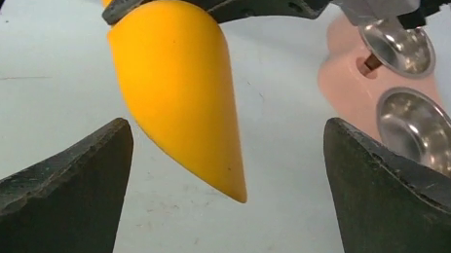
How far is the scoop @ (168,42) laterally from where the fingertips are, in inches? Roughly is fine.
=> Left by 1 inch.
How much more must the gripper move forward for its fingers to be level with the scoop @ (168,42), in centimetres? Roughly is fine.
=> 4 centimetres.
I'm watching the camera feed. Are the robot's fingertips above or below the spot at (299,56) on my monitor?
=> The robot's fingertips appear below the spot at (299,56) in the picture.
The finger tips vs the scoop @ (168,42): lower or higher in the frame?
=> The finger tips are lower in the frame.
